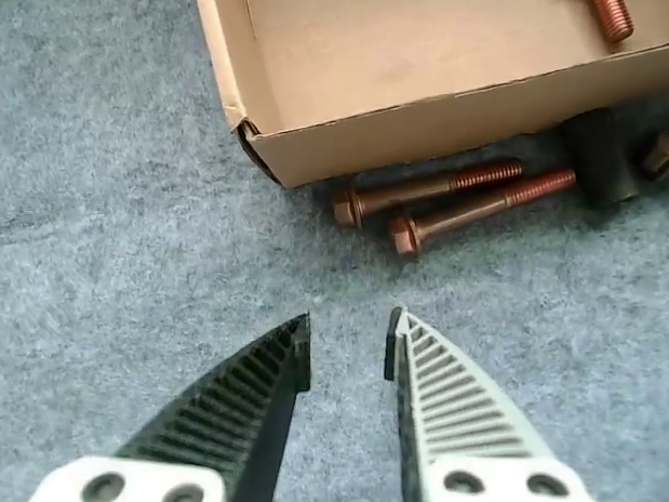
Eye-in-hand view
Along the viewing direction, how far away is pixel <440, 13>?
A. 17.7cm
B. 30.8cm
A
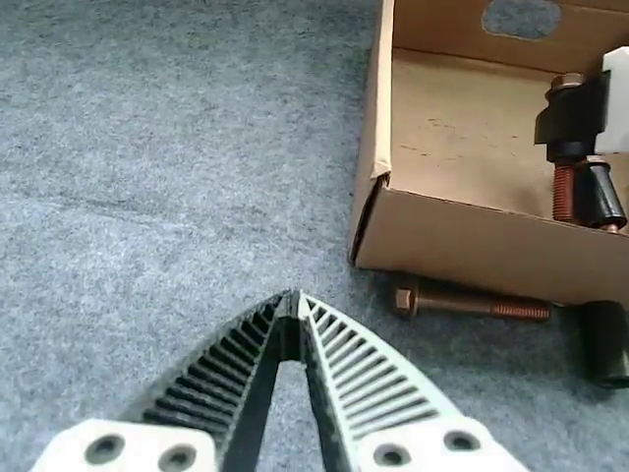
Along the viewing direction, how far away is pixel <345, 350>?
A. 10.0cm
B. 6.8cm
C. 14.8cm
A
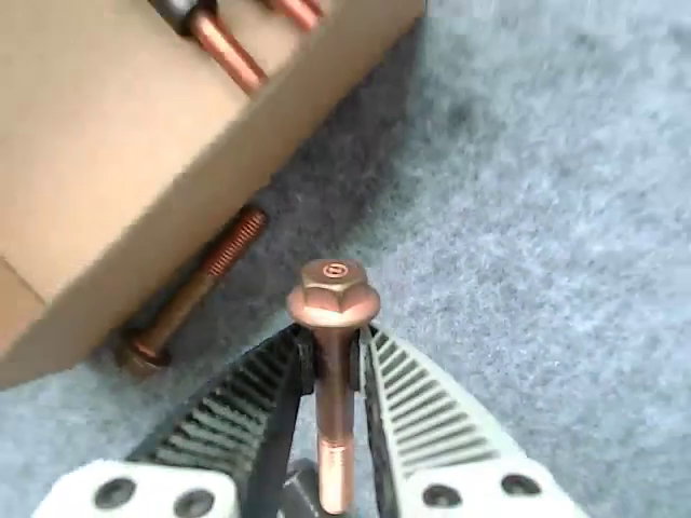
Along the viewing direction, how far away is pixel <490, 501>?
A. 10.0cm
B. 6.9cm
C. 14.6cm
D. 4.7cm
B
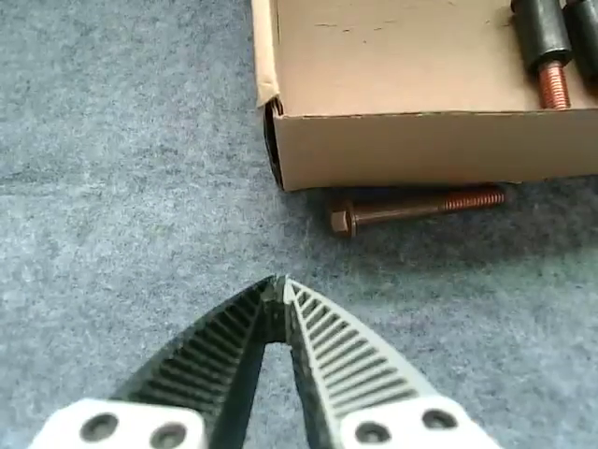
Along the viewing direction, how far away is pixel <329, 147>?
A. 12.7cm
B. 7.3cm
A
